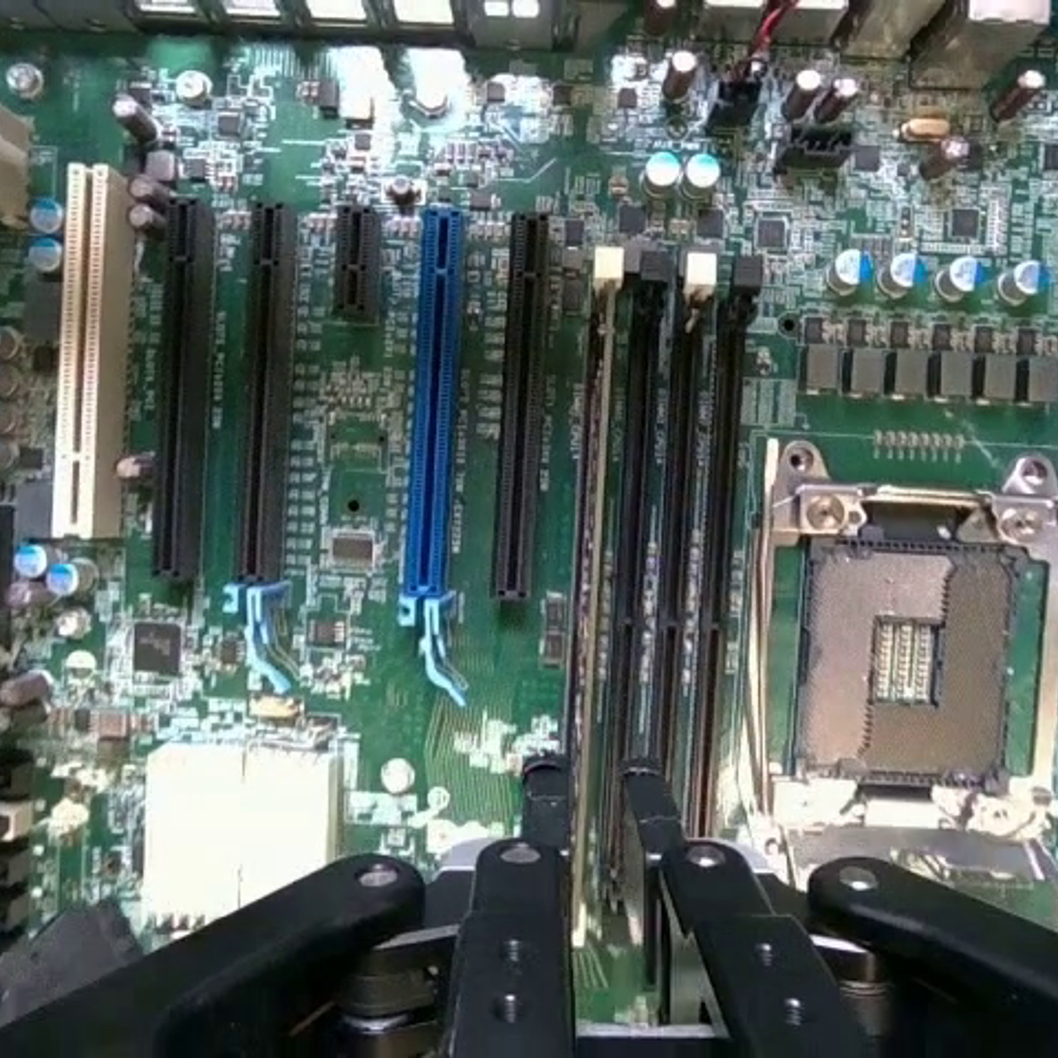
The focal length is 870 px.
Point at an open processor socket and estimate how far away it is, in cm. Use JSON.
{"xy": [902, 664], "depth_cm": 20.8}
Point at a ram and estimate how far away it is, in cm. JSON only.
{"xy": [591, 574], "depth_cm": 20.7}
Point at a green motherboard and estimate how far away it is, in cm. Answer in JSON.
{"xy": [344, 444], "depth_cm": 21.1}
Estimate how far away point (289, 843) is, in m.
0.21
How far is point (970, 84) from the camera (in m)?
0.20
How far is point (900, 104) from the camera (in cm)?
20.6
